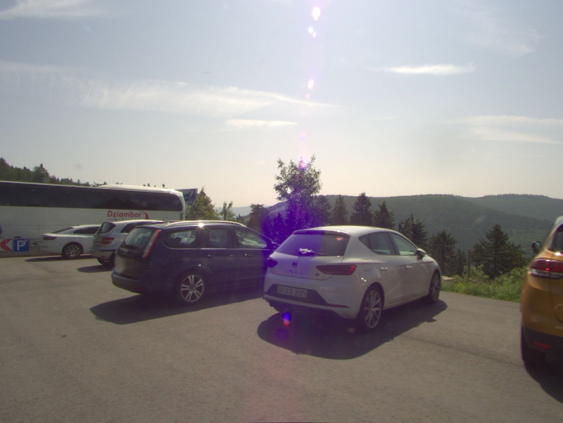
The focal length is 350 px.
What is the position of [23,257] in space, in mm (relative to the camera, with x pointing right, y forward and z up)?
(-10916, 14935, -1878)

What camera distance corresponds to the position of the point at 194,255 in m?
6.44

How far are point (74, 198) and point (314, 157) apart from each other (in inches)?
569

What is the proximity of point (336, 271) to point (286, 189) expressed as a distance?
11.5 meters

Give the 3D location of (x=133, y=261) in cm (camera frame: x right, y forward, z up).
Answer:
(-257, 608, -83)

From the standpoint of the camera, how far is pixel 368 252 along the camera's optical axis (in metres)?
4.94

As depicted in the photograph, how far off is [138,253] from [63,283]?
399 centimetres

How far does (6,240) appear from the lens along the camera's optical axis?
15.5 m

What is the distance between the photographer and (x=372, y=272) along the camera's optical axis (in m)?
4.77

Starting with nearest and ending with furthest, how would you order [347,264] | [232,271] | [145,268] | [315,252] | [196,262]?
[347,264], [315,252], [145,268], [196,262], [232,271]

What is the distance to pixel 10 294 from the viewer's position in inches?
290

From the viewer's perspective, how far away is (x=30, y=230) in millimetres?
17168

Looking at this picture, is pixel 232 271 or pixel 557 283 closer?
pixel 557 283

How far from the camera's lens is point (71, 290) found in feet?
25.4

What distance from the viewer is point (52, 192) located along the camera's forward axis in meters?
17.9

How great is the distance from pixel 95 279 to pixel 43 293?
6.06 ft

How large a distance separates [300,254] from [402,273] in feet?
5.98

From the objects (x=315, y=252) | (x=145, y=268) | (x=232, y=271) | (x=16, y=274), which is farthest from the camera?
(x=16, y=274)

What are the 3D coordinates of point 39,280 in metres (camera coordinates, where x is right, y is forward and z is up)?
(-6.30, 9.17, -1.72)

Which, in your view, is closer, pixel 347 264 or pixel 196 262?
pixel 347 264

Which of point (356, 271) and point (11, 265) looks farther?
point (11, 265)

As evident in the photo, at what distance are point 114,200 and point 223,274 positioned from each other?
17893 millimetres

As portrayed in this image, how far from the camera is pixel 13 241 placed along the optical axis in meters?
15.9
